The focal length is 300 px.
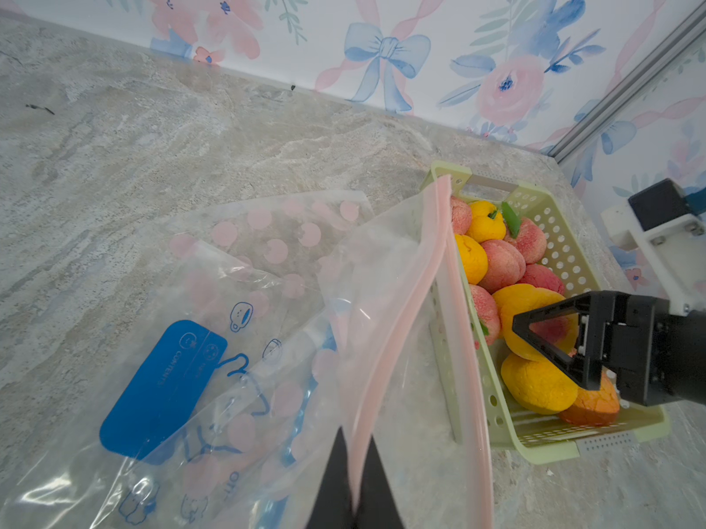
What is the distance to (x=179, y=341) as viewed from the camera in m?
0.24

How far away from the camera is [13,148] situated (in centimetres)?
27.3

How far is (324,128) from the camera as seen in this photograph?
0.45 metres

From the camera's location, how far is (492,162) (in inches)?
22.73

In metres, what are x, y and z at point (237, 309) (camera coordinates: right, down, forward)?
(-0.106, 0.039, 0.273)

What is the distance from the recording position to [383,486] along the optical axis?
6.8 centimetres

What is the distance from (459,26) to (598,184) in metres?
0.45

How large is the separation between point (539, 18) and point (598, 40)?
139 millimetres

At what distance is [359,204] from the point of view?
38.7 centimetres

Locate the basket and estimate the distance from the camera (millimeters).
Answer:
(547, 215), 425 millimeters

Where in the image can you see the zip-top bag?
(395, 257)

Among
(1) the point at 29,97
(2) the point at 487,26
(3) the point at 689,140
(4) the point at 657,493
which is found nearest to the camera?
(1) the point at 29,97

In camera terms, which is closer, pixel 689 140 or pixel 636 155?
pixel 689 140

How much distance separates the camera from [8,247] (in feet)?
0.78

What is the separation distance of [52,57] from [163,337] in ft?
1.12

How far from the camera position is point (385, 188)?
0.43 m

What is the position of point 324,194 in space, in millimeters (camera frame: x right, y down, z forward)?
(-35, -82, 376)

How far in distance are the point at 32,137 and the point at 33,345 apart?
0.20 metres

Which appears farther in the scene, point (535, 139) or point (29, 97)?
point (535, 139)
